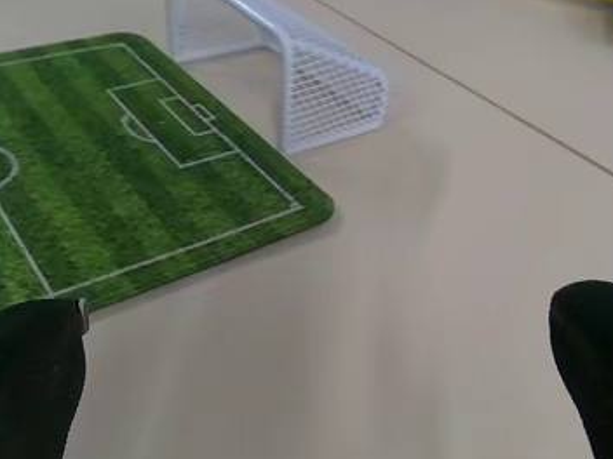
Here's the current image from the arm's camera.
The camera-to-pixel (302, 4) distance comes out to 47.0 centimetres.
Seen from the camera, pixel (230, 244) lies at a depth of 26.4 centimetres.
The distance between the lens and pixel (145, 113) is 33.5 centimetres.
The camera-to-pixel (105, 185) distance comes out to 28.6 centimetres.
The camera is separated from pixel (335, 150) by 33.1 centimetres.
